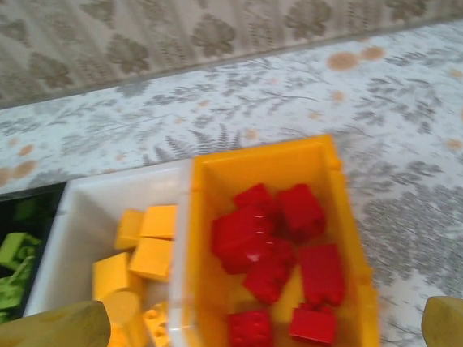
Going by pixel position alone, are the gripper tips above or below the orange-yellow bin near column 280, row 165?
below

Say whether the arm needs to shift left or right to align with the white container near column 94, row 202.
left

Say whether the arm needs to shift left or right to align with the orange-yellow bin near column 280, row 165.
right

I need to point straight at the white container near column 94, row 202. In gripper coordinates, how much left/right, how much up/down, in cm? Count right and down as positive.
(-16.0, 6.3)

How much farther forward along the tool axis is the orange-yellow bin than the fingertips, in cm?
18.9

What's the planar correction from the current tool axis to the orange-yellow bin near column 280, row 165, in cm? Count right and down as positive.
(1.6, 2.3)

